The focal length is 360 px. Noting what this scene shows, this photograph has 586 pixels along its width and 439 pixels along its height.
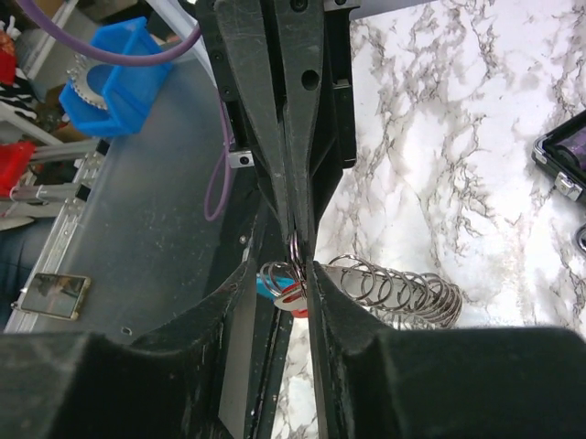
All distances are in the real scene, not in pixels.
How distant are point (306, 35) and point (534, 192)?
1.221 ft

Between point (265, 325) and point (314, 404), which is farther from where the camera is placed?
point (265, 325)

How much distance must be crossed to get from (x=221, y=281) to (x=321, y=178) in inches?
15.00

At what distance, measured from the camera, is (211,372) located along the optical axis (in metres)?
0.070

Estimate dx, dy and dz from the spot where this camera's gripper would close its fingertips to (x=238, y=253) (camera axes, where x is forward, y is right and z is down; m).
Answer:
(0.397, -0.080, 0.029)

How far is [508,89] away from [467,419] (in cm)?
55.6

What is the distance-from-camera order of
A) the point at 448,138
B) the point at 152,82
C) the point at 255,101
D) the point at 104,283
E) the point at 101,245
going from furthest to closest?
the point at 152,82 > the point at 101,245 > the point at 104,283 > the point at 448,138 > the point at 255,101

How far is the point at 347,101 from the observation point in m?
0.193

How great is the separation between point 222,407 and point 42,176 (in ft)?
3.368

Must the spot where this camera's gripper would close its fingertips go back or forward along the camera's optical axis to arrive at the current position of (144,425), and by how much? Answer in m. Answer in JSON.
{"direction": "back", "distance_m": 0.102}

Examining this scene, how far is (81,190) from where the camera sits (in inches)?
30.31

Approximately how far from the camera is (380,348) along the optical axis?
0.118 feet

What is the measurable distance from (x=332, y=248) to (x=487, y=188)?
0.205 m

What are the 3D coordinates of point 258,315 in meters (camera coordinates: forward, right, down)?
(0.494, -0.051, 0.129)

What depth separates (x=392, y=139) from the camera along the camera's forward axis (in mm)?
519

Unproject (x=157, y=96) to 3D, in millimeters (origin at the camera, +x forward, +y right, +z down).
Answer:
(816, -314, -286)

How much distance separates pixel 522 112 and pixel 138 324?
0.631 meters

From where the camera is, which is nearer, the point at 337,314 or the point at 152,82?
the point at 337,314

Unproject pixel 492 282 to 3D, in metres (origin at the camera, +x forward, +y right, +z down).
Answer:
(0.391, 0.216, 0.067)

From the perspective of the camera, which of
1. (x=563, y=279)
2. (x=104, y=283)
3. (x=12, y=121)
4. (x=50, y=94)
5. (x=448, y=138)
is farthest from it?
(x=50, y=94)

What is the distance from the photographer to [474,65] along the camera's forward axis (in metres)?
0.511

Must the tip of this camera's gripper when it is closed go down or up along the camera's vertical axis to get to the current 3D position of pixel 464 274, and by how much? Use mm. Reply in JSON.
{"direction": "down", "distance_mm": 41}

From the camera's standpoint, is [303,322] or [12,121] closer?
[303,322]

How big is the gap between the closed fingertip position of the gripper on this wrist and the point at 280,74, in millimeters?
91

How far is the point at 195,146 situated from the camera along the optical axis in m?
0.689

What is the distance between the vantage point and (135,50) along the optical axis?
747 mm

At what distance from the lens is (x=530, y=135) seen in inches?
17.24
